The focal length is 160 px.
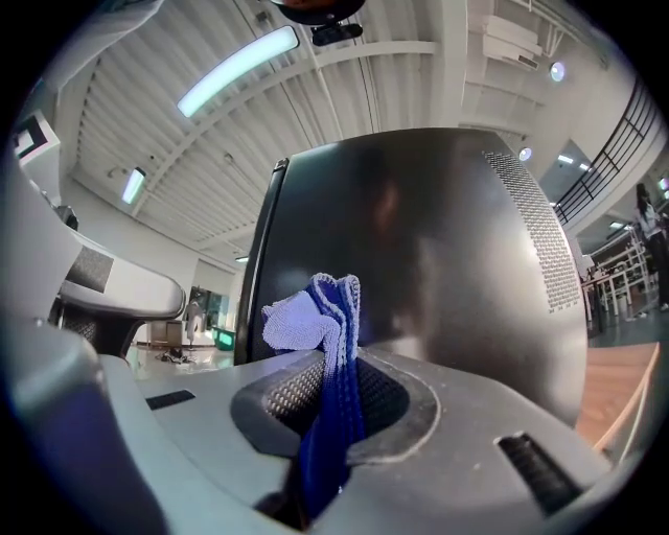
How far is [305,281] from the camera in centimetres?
13.8

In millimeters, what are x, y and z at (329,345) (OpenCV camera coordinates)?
(-6, 47, 93)

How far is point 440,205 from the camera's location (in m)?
0.127

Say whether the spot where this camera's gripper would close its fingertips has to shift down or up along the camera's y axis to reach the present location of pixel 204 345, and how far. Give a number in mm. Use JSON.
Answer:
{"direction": "down", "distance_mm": 2342}

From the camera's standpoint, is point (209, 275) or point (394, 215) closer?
point (394, 215)

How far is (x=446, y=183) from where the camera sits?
0.132 meters

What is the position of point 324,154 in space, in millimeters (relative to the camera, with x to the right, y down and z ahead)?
(-21, -170, 199)

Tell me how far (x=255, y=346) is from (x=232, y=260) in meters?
5.376

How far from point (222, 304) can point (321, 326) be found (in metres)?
6.023

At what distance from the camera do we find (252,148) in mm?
1566

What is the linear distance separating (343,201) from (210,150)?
2627mm

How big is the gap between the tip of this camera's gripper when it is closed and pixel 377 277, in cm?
6.3

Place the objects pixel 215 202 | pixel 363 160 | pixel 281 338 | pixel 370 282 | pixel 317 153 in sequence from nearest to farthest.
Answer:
pixel 281 338, pixel 370 282, pixel 363 160, pixel 317 153, pixel 215 202

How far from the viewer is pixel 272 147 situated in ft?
5.234

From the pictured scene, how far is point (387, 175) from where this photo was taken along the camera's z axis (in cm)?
15.4

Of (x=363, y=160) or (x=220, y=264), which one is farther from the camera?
(x=220, y=264)

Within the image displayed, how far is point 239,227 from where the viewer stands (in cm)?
317.2

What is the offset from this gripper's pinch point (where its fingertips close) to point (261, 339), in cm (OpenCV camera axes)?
(-6.5, 1.1, 2.5)

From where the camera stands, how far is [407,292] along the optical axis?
11.4cm

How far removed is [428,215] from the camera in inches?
5.04

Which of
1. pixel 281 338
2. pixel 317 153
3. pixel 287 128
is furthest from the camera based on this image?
pixel 287 128

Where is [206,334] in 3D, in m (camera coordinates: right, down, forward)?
(-4.250, 2.067, 3.969)

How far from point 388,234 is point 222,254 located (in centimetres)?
536.0

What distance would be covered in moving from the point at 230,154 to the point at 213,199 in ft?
3.672

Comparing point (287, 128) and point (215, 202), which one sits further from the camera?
point (215, 202)

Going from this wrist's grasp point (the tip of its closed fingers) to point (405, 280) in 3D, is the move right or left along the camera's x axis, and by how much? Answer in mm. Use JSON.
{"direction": "right", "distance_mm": 58}

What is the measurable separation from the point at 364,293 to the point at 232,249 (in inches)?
189.27
